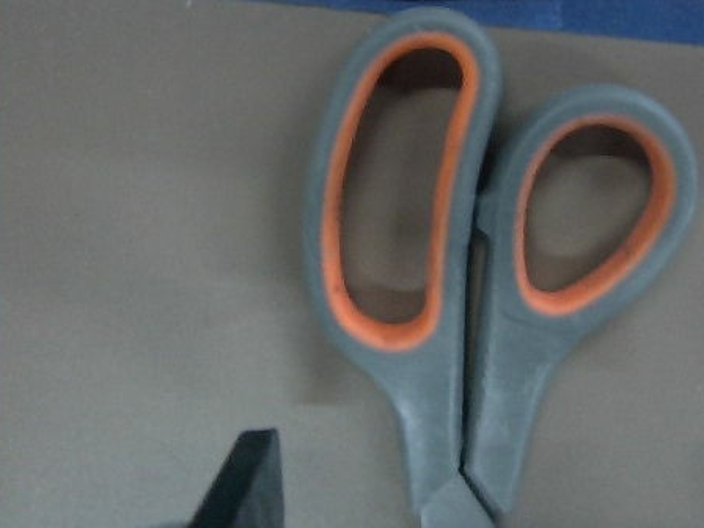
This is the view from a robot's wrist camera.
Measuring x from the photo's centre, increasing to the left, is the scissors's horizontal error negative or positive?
Negative.
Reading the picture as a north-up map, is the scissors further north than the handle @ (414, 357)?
No.
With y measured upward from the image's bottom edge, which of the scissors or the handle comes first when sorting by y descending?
The handle.
